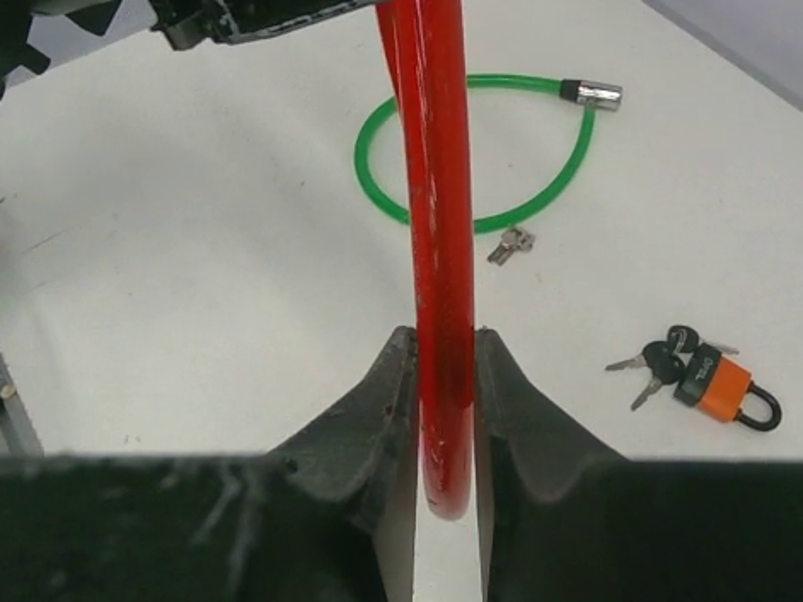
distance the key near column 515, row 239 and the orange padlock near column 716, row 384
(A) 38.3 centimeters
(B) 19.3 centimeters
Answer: B
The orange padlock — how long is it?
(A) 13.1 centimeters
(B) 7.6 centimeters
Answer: B
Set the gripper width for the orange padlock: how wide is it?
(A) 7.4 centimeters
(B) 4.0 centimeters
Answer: B
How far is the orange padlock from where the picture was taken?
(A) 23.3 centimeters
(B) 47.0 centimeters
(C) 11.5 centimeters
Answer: B
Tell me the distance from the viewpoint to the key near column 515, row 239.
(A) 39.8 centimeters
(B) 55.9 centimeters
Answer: B
